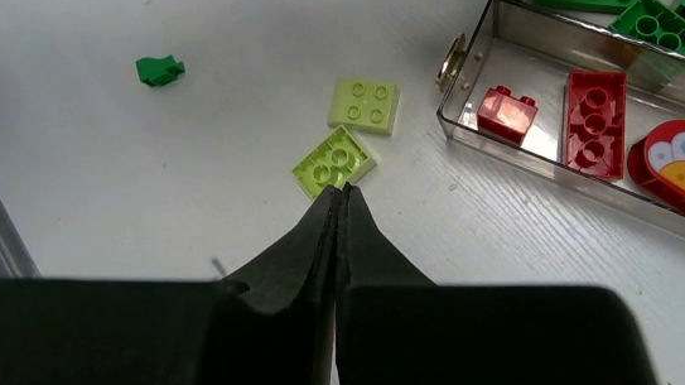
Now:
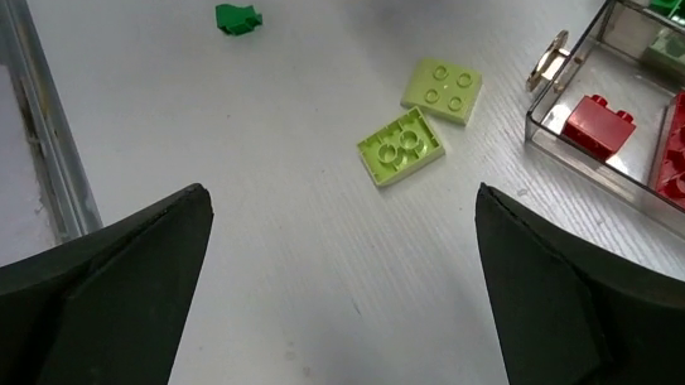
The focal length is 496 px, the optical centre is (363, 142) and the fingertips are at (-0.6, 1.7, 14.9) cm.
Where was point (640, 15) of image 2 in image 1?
[521, 9]
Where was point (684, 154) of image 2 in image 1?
[585, 126]
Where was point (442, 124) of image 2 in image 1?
[368, 137]
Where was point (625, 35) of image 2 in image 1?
[517, 29]
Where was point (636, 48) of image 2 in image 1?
[529, 38]
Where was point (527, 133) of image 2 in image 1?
[446, 131]
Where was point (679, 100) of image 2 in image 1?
[571, 78]
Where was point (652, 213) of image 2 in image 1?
[569, 185]
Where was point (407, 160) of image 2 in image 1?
[342, 176]
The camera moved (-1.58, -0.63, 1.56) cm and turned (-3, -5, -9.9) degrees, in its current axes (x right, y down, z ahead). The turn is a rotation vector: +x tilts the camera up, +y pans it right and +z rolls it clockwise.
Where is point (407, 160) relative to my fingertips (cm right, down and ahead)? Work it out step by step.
Same point in image 1: (342, 176)
Lens distortion: small
Corrected for the turn = (342, 176) rotated by (3, 5, 9.9) degrees = (382, 150)
Disparity in x = 382 - 407 = -25 px
Pixels from centre = 382 - 363 = 19 px
Depth = (focal length * move right - pixels from centre * move ahead) / disparity = (496 * (-1.58) - 19 * 1.56) / (-25) = (-783.68 - 29.64) / (-25) = -813.32 / (-25) = 32.5 cm
Right of the camera = (x - centre x) * depth / focal length = (407 - 363) * 32.5 / 496 = 2.9 cm
Down from the camera = (y - centre y) * depth / focal length = (160 - 142) * 32.5 / 496 = 1.2 cm
From the fingertips = (right, down, depth) - fingertips = (2.9, 1.2, 32.5) - (-0.6, 1.7, 14.9) = (3.5, -0.5, 17.6) cm
Between the fingers? no
